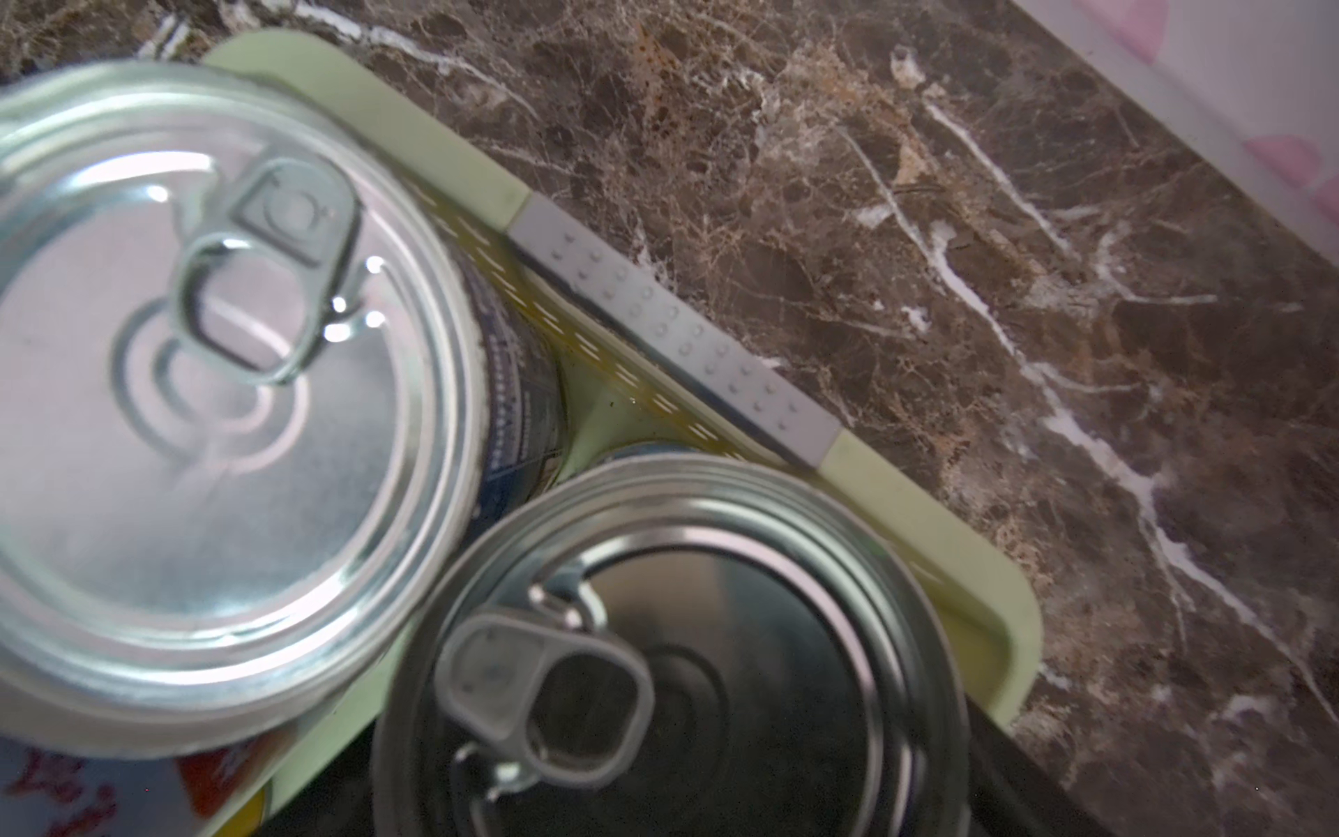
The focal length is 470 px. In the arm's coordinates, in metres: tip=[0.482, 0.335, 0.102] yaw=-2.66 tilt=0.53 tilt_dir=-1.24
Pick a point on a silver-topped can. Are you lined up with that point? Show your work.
Silver-topped can: at (258, 364)
Spot straight below the gripper: (646, 574)
Error right in the picture ≈ -0.059 m
Error up in the picture ≈ 0.055 m
Picture right, in the arm's axes = (cos(yaw), sin(yaw)) = (cos(-2.66), sin(-2.66)) = (-0.886, -0.463)
Picture up, in the arm's axes = (-sin(yaw), cos(yaw)) = (0.463, -0.886)
Move = error right · picture right + error up · picture up = -0.059 · (-0.886, -0.463) + 0.055 · (0.463, -0.886) = (0.078, -0.021) m
Goal = tip + move = (0.482, 0.335) + (0.078, -0.021) = (0.560, 0.314) m
Distance to move = √(0.078² + (-0.021)²) = 0.081 m
Lined up (within 0.02 m)? 0.081 ≥ 0.02, so no
